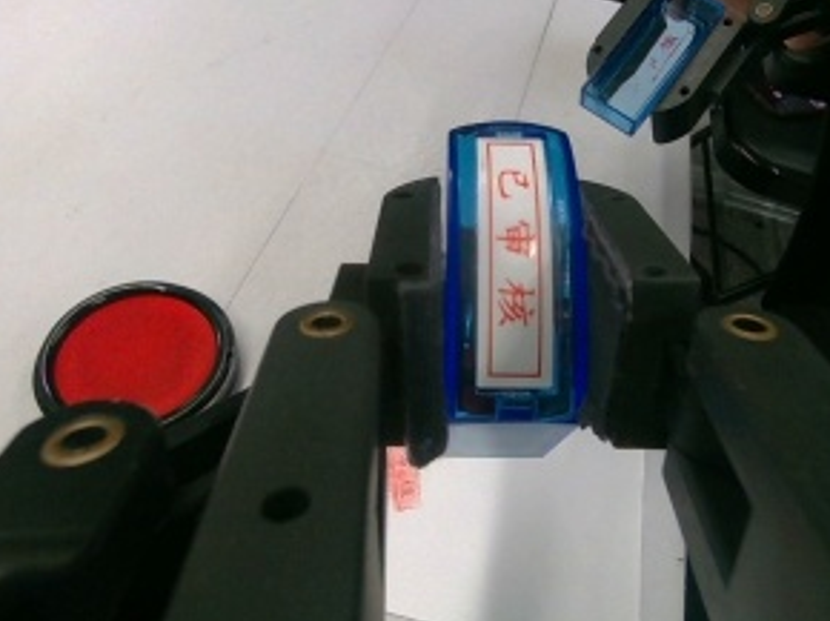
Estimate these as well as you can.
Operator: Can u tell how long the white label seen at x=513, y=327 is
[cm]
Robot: 4.3 centimeters.
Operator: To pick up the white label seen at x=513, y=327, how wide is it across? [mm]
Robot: 11 millimeters.
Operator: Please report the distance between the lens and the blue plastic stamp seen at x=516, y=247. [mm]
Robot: 101 millimeters.
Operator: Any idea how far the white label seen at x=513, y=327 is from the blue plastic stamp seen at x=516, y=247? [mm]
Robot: 13 millimeters.
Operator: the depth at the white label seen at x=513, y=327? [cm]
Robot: 9.8 centimeters.
